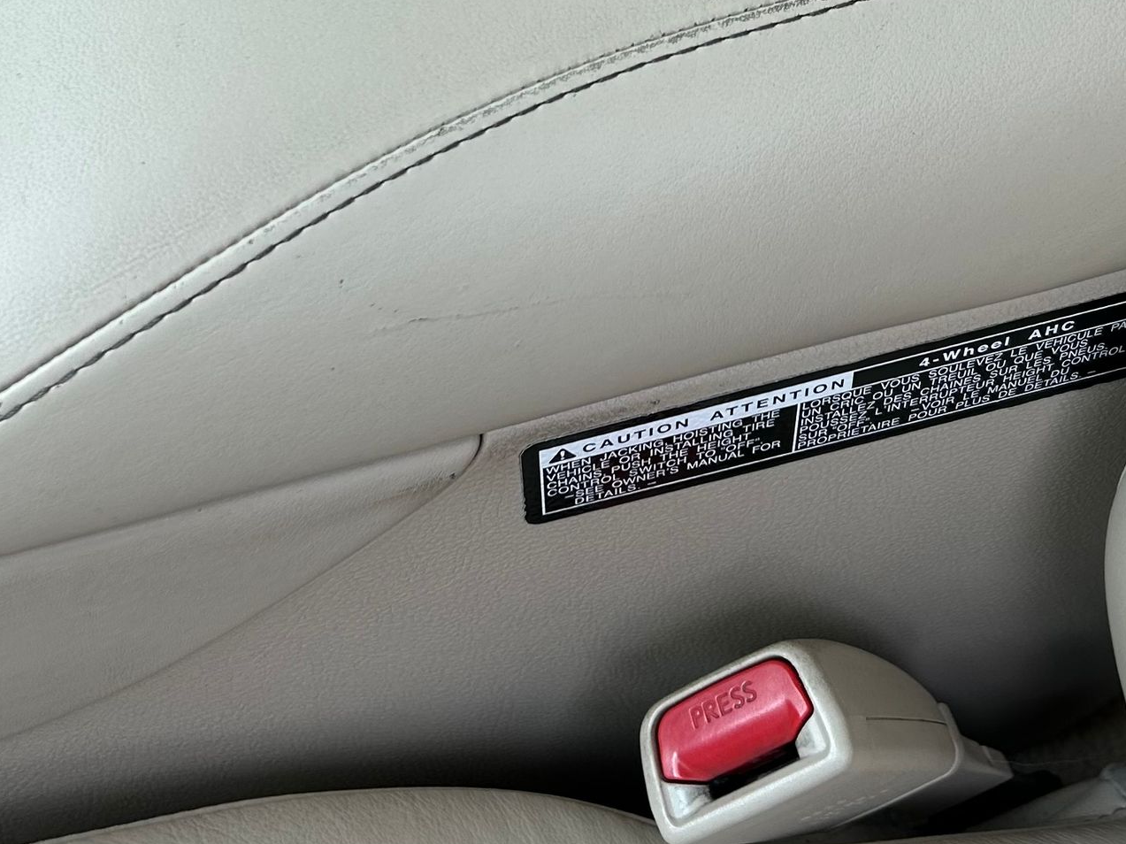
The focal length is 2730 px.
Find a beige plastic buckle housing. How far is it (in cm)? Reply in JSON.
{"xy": [831, 757], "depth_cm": 47.8}
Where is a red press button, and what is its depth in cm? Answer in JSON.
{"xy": [731, 723], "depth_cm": 48.4}
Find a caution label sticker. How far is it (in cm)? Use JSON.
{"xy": [838, 405], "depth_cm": 46.8}
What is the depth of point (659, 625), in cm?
50.4
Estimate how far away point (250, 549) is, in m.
0.443
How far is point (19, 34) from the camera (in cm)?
42.9
